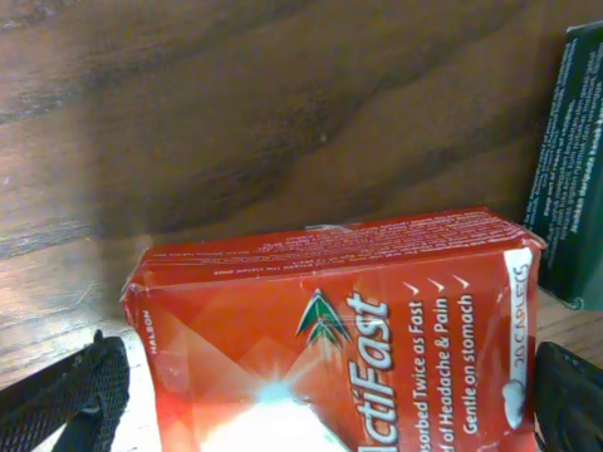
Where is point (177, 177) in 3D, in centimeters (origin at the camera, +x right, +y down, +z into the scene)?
(-3.1, -1.2, 10.3)

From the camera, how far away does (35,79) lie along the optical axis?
97mm

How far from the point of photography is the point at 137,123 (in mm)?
100

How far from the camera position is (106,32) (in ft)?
0.31

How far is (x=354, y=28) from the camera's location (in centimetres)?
9.6

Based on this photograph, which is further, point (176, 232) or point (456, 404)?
point (176, 232)

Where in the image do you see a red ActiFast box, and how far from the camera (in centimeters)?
[332, 313], 8.0 centimeters

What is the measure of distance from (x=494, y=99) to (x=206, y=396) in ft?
0.32

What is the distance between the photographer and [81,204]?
10.4 centimetres

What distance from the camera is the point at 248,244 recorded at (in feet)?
0.33

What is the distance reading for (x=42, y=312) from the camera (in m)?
0.11

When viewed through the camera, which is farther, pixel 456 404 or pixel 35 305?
pixel 35 305

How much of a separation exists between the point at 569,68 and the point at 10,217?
0.14 meters

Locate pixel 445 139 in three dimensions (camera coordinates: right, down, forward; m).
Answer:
(0.037, -0.022, 0.103)

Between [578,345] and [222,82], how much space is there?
12.7 cm

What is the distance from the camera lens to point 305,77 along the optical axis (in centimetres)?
9.8

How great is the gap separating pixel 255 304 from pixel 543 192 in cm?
7.6

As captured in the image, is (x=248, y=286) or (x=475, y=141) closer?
(x=248, y=286)
